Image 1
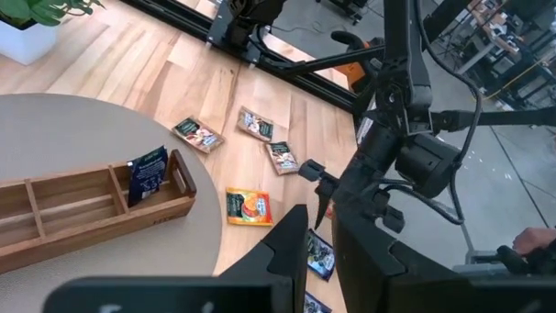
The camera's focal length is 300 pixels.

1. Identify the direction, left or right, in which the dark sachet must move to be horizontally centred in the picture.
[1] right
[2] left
1
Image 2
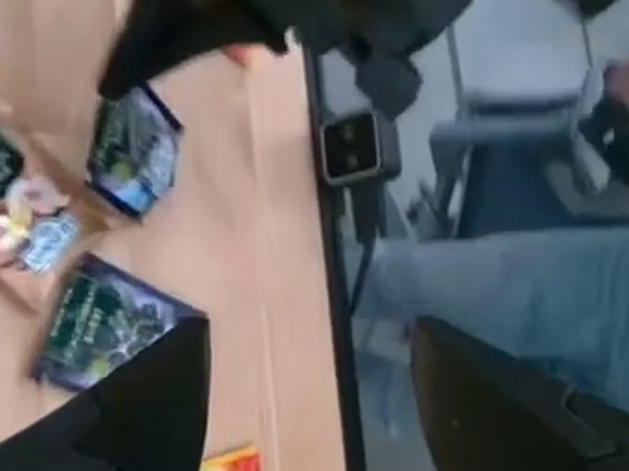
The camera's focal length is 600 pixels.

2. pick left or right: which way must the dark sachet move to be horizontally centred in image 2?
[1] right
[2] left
1
